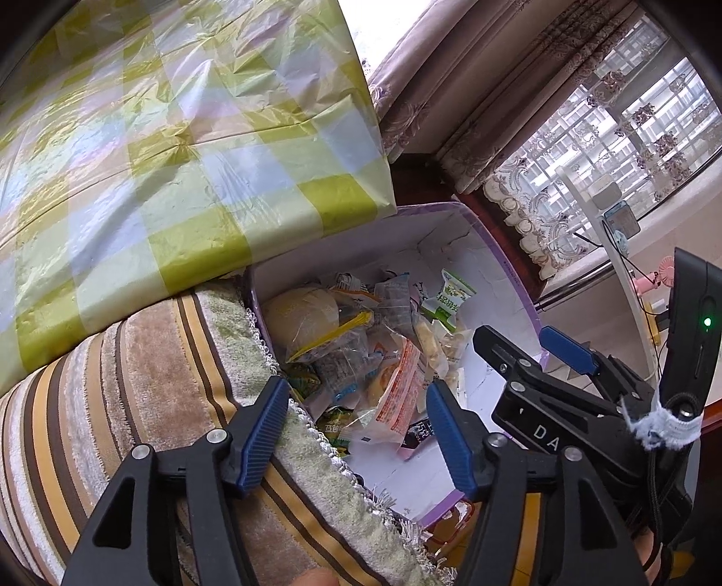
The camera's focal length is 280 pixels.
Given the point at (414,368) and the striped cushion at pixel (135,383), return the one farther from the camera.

point at (414,368)

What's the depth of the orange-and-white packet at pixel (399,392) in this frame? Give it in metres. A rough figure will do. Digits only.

0.26

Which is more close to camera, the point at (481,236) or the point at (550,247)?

point at (481,236)

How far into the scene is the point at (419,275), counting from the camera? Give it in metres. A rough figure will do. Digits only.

0.41

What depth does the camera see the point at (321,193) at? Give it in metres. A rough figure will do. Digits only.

0.20

